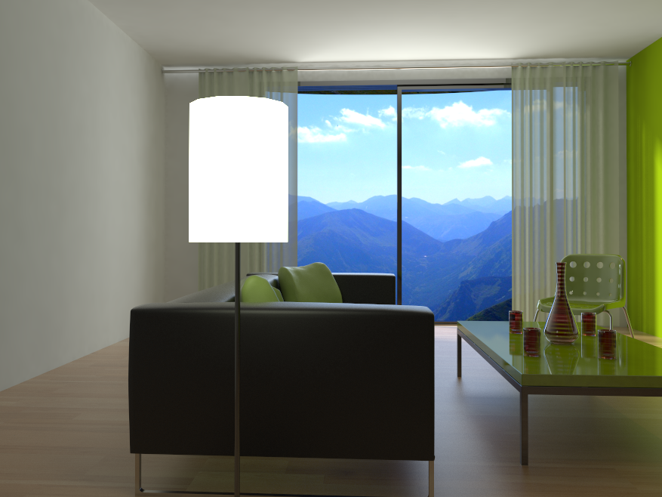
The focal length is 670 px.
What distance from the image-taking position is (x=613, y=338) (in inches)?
114

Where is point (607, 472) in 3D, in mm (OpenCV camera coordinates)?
(1015, 823, 2515)

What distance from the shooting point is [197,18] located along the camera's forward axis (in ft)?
17.4

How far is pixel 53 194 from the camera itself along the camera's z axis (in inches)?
172

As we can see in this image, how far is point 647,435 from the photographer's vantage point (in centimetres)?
300

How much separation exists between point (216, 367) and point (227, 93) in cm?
500

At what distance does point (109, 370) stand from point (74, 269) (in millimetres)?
820

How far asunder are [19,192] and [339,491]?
274cm

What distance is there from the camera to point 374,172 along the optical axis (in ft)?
42.6

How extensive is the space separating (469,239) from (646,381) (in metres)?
10.4

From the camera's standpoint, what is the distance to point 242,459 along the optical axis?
2.61m

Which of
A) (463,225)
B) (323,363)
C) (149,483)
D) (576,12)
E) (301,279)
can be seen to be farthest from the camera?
(463,225)

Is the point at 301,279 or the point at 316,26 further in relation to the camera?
the point at 316,26

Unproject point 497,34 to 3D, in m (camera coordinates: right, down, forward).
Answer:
(1.44, -1.85, 5.79)

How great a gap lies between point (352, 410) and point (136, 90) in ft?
15.2

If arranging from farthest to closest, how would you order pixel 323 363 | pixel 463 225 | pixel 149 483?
pixel 463 225, pixel 149 483, pixel 323 363

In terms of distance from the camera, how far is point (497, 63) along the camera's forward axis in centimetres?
674

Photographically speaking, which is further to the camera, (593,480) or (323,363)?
(593,480)

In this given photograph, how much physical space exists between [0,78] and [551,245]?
503 cm

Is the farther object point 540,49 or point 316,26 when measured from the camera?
point 540,49

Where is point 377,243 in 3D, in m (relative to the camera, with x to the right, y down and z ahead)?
(0.89, -0.10, 13.00)

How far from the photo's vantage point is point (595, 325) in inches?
142

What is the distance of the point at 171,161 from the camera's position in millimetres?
6891
